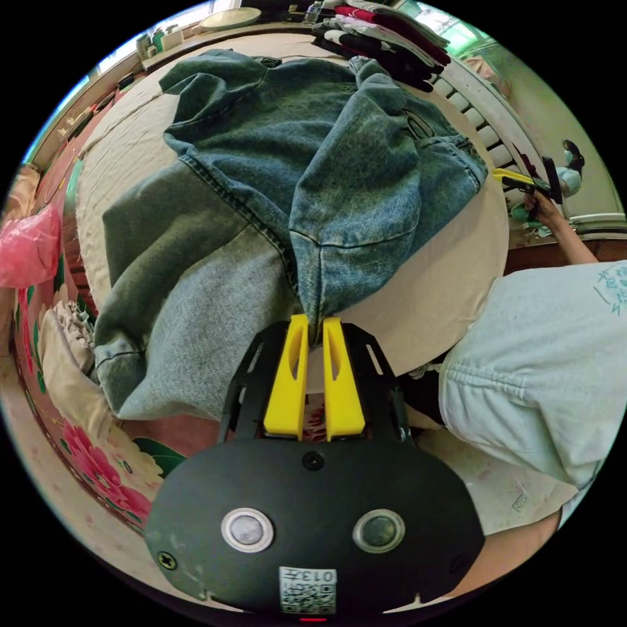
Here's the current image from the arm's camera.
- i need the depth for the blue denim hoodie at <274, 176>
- Depth: 16.1 centimetres.
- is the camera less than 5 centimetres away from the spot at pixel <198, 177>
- Nope
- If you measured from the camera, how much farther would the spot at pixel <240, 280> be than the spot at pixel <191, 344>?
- The gap is 2.3 centimetres.
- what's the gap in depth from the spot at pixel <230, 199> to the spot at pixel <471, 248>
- It's 12.7 centimetres farther away.
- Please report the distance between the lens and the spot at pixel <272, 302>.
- It's about 15.5 centimetres away.
